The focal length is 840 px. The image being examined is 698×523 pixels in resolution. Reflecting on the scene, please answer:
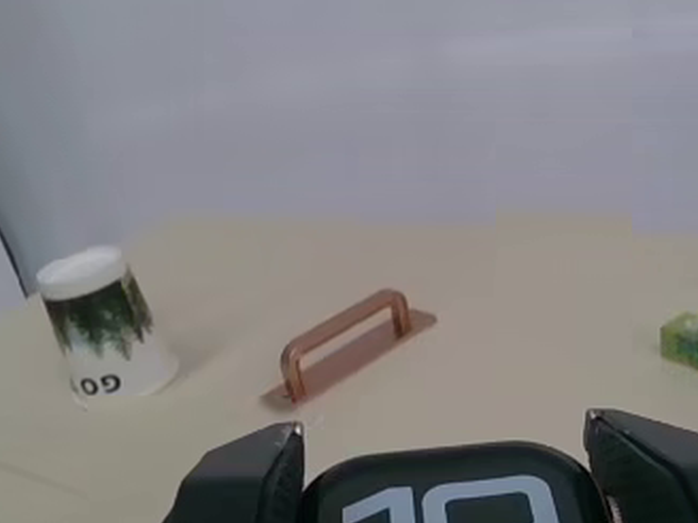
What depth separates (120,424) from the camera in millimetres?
533

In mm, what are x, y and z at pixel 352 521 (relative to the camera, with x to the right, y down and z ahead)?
(0, 27, 85)

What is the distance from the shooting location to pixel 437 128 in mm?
881

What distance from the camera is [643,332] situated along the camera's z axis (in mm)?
504

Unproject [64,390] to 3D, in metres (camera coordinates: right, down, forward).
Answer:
(-0.203, 0.092, 0.593)

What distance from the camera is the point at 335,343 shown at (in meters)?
0.567

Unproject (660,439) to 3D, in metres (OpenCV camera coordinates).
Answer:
(0.032, 0.018, 0.084)

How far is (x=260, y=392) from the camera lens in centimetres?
53.5

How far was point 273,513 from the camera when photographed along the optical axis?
76 millimetres

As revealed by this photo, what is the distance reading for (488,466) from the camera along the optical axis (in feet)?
0.292

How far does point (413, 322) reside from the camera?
578 millimetres

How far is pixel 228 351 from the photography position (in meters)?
0.597
